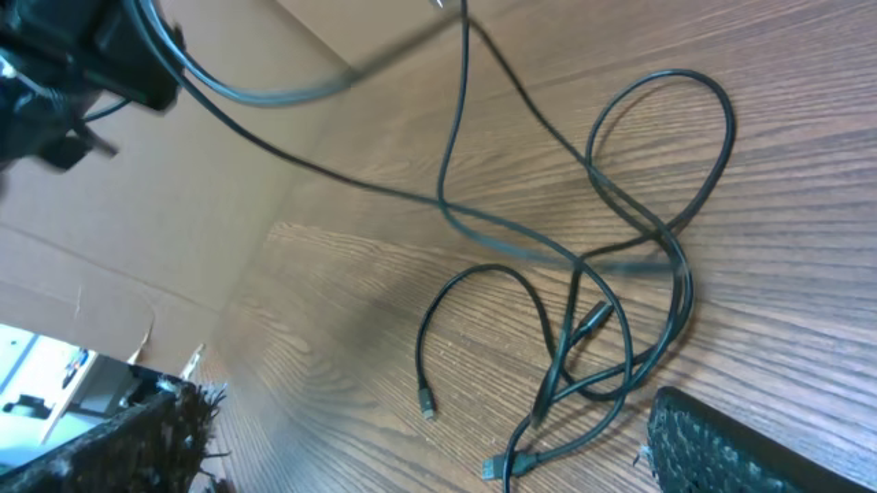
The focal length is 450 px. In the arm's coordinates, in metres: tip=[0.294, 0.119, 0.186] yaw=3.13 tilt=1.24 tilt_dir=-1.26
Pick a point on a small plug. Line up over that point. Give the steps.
Small plug: at (525, 459)
Spot straight below the gripper: below the picture
Error right in the picture ≈ -0.103 m
Error up in the picture ≈ 0.042 m
Picture right, in the arm's axes = (cos(yaw), sin(yaw)) = (cos(3.13), sin(3.13)) = (-1.000, 0.012)
Picture up, in the arm's axes = (-sin(yaw), cos(yaw)) = (-0.012, -1.000)
Move = error right × picture right + error up × picture up = -0.103 × (-1.000, 0.012) + 0.042 × (-0.012, -1.000) = (0.102, -0.043) m
Goal = tip + move = (0.294, 0.119) + (0.102, -0.043) = (0.396, 0.076) m
Distance to move = √(0.102² + (-0.043)²) = 0.111 m
Already lined up (within 0.02 m)? 0.111 ≥ 0.02, so no
